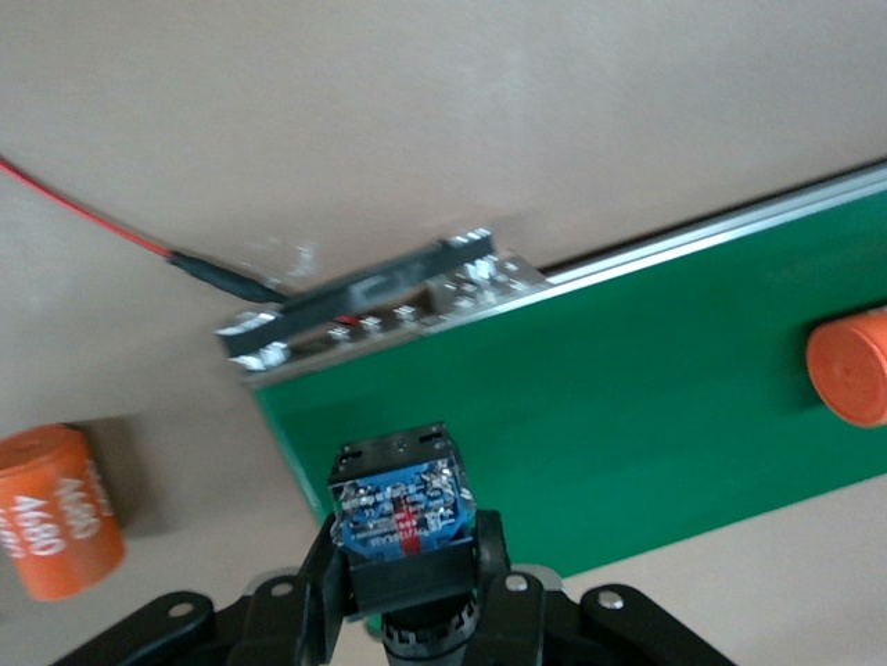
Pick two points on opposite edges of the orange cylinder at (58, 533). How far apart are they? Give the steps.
Real size ≈ 8.7 cm
Edge pixels: (22, 434), (80, 590)
Apparent size = √((80 − 22)² + (590 − 434)²) = 166 px
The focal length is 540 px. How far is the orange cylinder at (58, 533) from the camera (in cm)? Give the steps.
Distance from the camera = focal length × real size ÷ apparent size = 540 × 8.7 ÷ 166 = 28.3 cm
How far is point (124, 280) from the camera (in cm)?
26.7
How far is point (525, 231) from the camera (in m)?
0.282
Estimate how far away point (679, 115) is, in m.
0.270
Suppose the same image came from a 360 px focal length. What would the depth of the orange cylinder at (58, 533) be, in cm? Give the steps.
Distance from the camera = focal length × real size ÷ apparent size = 360 × 8.7 ÷ 166 = 18.9 cm
